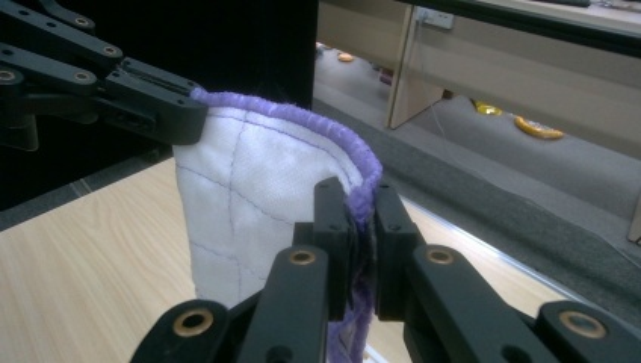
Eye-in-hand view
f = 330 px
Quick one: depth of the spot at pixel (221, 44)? Around 52.4 inches.
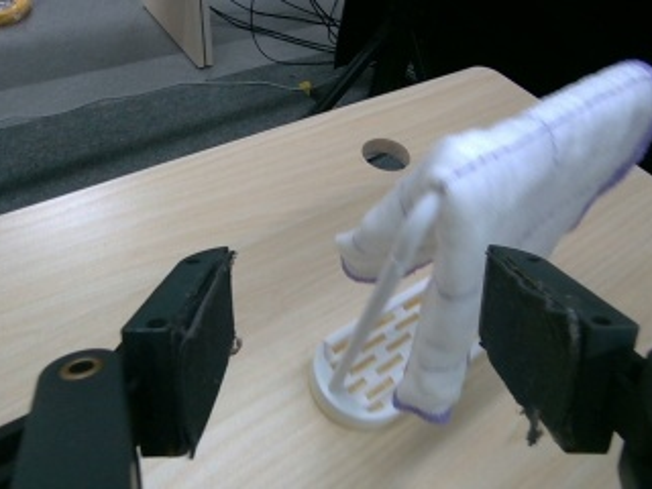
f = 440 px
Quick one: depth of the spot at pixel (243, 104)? Around 60.0 inches.
